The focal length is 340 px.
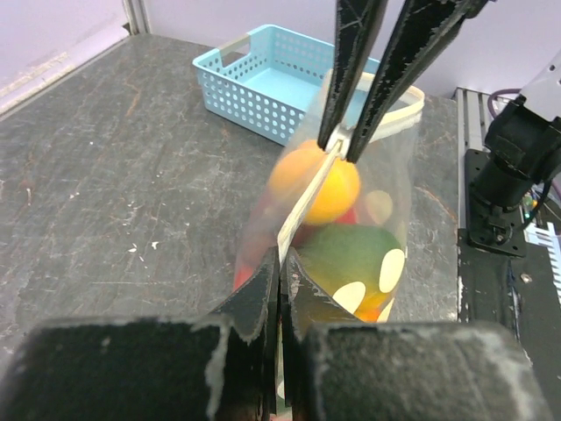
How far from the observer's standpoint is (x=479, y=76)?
66.5cm

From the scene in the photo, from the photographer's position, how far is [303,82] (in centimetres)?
66.6

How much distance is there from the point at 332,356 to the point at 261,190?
0.445m

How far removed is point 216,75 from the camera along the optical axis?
508mm

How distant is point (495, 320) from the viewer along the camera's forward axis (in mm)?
367

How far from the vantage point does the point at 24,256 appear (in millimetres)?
380

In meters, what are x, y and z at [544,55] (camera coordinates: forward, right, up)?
(0.611, 0.467, 0.278)

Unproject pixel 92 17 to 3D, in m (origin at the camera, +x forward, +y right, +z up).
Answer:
(0.701, -0.401, 0.397)

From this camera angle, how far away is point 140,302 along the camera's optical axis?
13.99 inches

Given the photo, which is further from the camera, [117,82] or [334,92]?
[117,82]

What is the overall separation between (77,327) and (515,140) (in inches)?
18.01

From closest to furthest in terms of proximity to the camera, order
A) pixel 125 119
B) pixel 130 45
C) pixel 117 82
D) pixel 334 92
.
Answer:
1. pixel 334 92
2. pixel 125 119
3. pixel 117 82
4. pixel 130 45

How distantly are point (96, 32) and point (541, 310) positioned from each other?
91.0 centimetres

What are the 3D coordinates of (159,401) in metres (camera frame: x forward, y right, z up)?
(0.029, -0.011, -0.016)

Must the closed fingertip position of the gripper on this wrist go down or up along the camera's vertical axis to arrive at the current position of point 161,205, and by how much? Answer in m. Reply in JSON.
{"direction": "up", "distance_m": 0.025}

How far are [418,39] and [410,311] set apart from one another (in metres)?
0.318

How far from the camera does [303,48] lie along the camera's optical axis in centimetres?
62.7

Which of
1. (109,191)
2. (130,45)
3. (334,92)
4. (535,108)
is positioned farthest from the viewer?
(130,45)

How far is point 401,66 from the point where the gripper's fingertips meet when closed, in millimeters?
87

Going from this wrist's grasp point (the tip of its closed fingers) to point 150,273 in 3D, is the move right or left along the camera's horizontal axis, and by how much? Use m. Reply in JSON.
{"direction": "left", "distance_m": 0.148}

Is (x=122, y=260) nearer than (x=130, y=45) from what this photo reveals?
Yes

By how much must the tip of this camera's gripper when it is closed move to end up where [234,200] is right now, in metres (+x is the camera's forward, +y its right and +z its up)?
(0.308, -0.066, 0.032)

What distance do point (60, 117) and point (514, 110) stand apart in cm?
64.5

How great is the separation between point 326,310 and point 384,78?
0.089 m

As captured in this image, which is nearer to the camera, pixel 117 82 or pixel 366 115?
pixel 366 115

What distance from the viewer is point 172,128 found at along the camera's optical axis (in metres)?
0.549

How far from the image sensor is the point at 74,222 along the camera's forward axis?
0.415 meters
